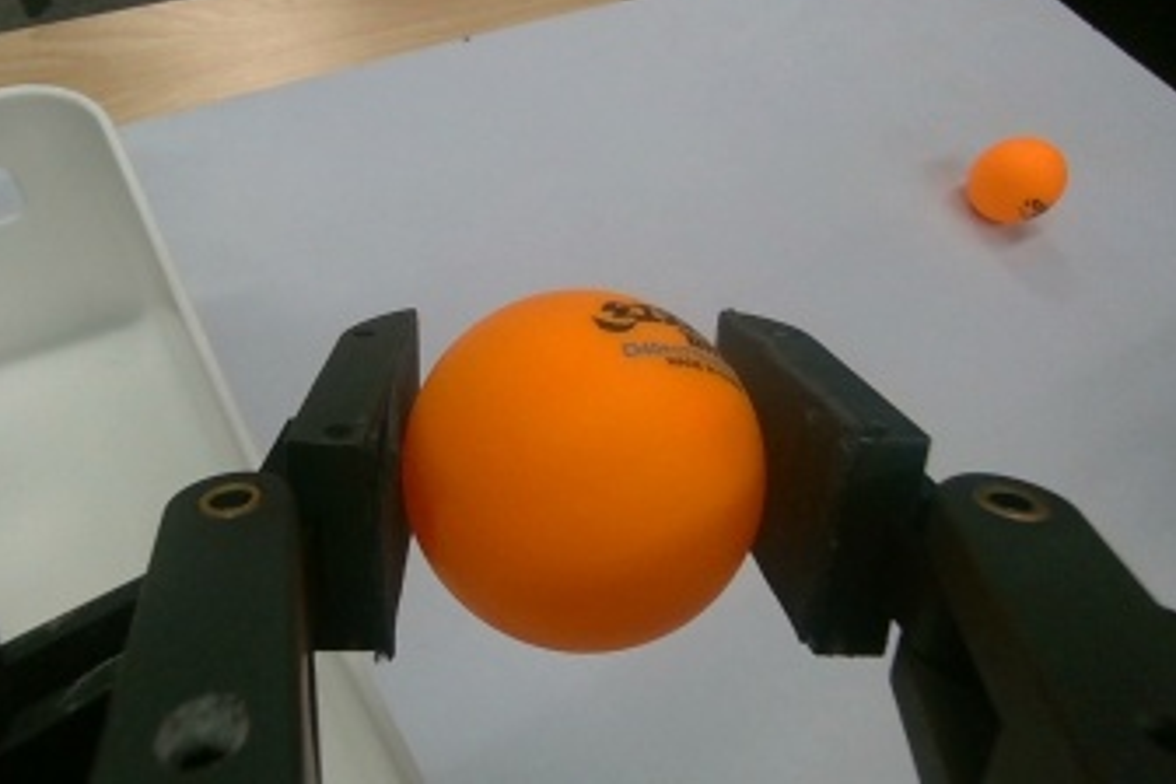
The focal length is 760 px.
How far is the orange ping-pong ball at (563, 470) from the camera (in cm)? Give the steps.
Real span ~ 4.0 cm
Edge pixels: (404, 470), (761, 470)
Span in the image = 761 - 404 = 357 px
Distance = focal length * real span / span in the image = 760 * 4.0 / 357 = 8.5 cm
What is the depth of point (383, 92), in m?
0.362
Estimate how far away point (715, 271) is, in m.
0.336
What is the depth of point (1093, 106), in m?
0.440
